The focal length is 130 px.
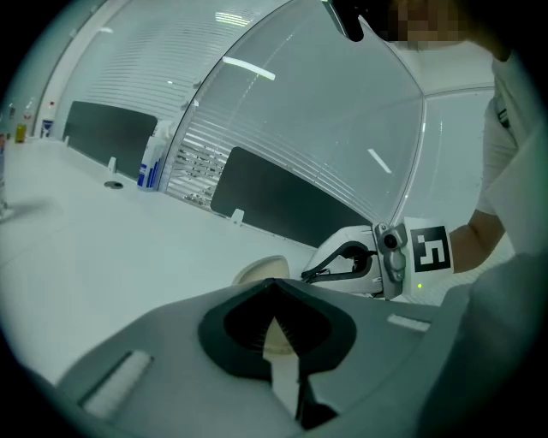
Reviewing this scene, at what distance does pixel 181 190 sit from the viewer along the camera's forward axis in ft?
1.33

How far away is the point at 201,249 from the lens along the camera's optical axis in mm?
262

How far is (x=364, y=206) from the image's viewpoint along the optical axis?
0.62 meters

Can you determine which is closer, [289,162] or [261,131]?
[261,131]

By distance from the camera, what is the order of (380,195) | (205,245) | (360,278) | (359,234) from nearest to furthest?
(360,278) < (359,234) < (205,245) < (380,195)

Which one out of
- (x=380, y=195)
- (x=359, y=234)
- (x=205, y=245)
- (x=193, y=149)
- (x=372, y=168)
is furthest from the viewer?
(x=380, y=195)

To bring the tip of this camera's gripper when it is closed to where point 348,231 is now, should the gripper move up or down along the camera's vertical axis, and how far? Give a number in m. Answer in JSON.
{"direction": "up", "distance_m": 0.033}

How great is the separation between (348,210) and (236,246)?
19.76 inches

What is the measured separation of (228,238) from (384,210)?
2.894 feet

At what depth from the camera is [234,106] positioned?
1.193 ft

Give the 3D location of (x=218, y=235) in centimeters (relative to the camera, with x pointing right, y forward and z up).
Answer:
(-15.3, 34.2, -5.3)

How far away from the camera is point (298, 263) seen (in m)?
0.39

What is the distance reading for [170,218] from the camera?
11.69 inches

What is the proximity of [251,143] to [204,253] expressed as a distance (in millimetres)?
385

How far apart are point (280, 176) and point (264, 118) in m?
0.23

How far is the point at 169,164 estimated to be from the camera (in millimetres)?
371

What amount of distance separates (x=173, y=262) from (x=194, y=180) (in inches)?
12.65

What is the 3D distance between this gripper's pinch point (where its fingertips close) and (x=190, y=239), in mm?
259

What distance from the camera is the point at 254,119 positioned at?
39.5 centimetres

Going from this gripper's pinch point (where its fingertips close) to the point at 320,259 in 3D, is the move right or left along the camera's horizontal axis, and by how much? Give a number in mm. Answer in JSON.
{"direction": "right", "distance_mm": 53}

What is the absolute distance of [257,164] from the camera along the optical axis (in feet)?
1.36

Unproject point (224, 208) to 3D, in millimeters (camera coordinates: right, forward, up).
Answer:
(-172, 435, 30)

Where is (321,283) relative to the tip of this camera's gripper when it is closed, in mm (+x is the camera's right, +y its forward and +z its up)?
(53, 40, -33)

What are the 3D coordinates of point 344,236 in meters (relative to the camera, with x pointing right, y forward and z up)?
(0.097, 0.164, -0.027)

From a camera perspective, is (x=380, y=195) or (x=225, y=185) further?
(x=380, y=195)

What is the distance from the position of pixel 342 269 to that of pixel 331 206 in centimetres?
28.3

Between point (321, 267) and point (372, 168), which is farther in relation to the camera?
point (372, 168)
